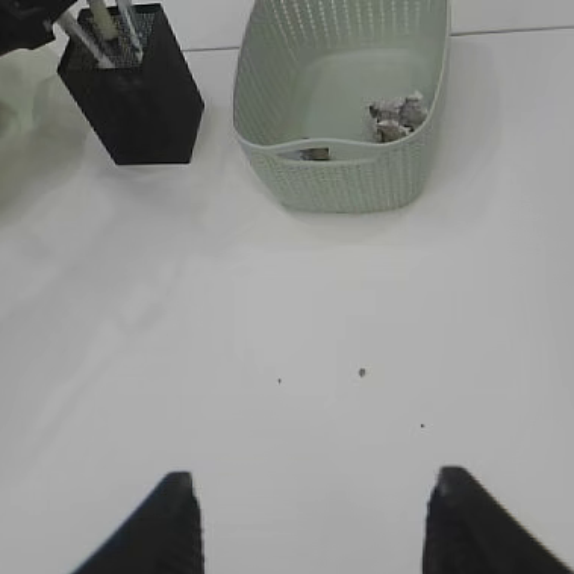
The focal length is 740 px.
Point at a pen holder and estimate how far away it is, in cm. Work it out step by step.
Position in the image: (141, 106)
Edges: (81, 110), (185, 64)
Apparent size = √((185 - 81)² + (110 - 64)²) = 114 px
Physical size ≈ 9.5 cm
Depth = focal length × physical size / apparent size = 740 × 9.5 / 114 = 61.7 cm
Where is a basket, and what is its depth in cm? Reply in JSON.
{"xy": [320, 59], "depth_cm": 67.8}
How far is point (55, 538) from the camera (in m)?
0.52
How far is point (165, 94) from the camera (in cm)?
60.4
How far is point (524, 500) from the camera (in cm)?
46.6
